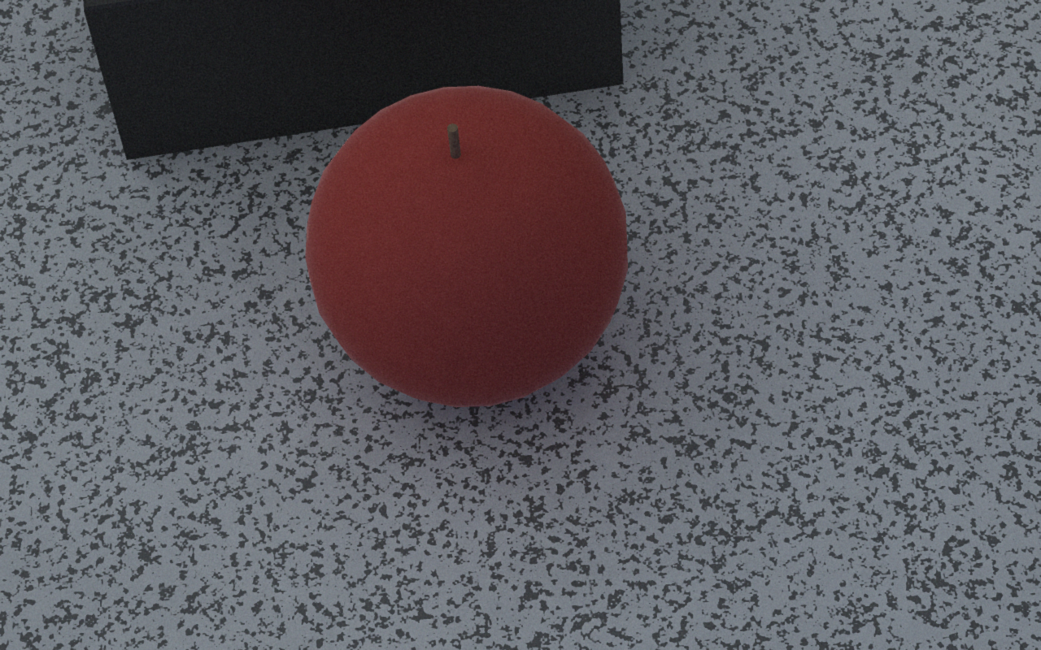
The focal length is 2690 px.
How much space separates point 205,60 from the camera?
70.9cm

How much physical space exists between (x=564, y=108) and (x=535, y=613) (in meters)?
0.16

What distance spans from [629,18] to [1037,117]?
11.7 cm

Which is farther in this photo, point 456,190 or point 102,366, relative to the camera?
point 102,366

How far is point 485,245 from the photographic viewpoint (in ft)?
2.07

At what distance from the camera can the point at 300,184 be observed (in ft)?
2.40

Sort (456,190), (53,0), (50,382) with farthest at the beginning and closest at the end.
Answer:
1. (53,0)
2. (50,382)
3. (456,190)

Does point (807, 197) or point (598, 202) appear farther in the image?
point (807, 197)

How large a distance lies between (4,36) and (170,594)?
193mm

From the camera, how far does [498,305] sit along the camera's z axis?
63.3 cm

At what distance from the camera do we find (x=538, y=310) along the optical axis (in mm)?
637

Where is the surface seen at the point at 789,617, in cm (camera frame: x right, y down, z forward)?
(6.5, 7.0, 64.6)

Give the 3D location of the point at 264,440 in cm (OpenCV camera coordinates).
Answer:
(-6.5, 2.9, 68.4)

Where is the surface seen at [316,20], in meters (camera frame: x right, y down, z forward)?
(-0.053, -0.080, 0.703)

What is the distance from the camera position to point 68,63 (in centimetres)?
75.9

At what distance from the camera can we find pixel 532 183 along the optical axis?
0.64m

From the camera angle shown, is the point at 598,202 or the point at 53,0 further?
the point at 53,0

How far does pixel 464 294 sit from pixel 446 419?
6.2 centimetres

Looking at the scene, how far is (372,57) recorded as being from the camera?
0.72m

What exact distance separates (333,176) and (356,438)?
72mm

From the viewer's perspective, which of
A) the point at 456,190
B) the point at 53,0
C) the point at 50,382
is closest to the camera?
the point at 456,190

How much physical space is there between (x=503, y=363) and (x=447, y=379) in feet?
0.05

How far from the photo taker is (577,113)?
0.74 m
